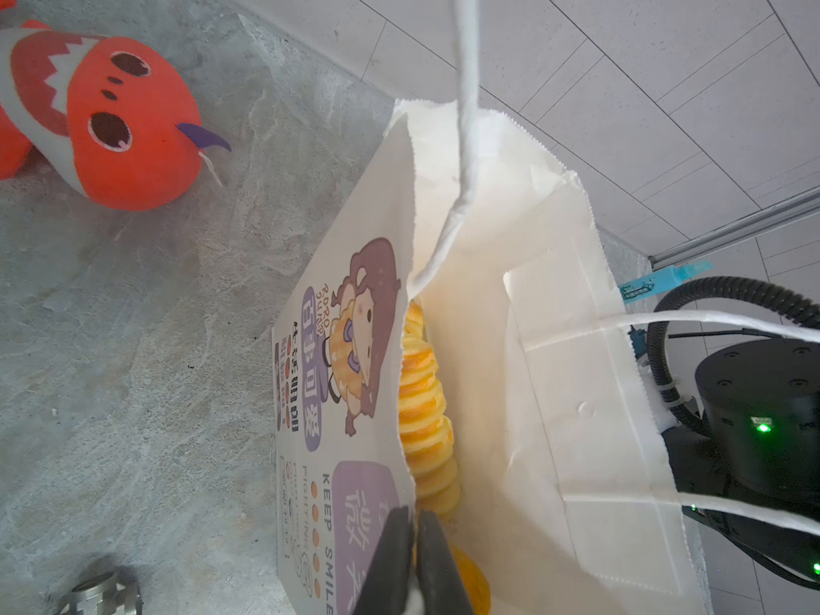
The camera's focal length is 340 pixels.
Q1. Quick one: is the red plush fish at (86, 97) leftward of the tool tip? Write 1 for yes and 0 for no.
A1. 1

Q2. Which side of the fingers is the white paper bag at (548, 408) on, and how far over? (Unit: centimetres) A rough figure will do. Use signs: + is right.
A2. 8

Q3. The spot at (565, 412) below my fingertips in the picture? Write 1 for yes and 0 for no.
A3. 0

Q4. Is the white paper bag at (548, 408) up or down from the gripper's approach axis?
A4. down

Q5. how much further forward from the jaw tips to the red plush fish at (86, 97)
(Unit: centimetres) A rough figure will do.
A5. 21

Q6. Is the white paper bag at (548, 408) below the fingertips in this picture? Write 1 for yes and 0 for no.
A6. 0

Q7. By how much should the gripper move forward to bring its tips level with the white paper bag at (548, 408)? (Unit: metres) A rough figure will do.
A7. 0.09

